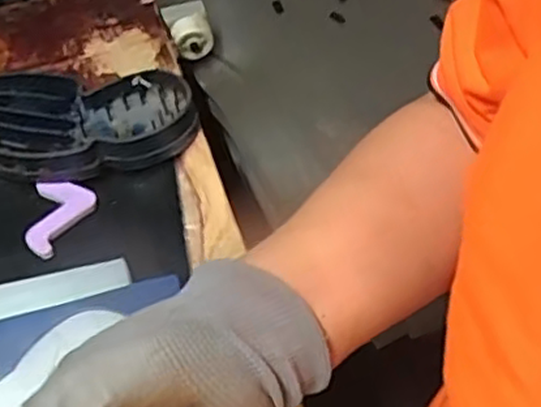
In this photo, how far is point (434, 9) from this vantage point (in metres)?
0.818

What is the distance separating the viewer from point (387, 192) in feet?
1.106

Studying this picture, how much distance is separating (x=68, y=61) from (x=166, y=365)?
0.526 metres

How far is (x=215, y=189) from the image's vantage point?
59.5 cm

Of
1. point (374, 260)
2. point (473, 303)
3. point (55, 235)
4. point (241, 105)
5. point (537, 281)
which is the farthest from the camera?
point (241, 105)

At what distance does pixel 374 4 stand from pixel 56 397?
695mm

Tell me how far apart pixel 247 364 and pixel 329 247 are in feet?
0.227

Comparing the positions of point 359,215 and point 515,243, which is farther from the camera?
point 359,215

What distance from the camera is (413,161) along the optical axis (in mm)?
355

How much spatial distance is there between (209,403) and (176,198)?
36.5 centimetres

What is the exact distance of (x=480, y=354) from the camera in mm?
255

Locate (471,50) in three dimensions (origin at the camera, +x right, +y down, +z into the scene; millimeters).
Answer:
(92, -71, 338)

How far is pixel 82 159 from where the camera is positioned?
1.915ft

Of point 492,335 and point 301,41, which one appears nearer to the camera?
point 492,335

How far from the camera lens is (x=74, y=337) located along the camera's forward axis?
0.485m

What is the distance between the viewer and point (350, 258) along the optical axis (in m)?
0.309

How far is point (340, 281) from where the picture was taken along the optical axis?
30.4cm

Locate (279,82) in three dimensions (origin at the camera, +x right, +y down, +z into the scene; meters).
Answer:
(0.010, -0.131, 0.796)

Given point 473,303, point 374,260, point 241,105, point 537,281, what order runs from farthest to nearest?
point 241,105 > point 374,260 > point 473,303 > point 537,281

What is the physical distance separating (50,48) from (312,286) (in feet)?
1.778

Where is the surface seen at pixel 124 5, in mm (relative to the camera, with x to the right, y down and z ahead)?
(-154, -208, 768)

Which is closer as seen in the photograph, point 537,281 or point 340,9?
point 537,281

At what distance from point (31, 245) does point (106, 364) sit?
355 millimetres
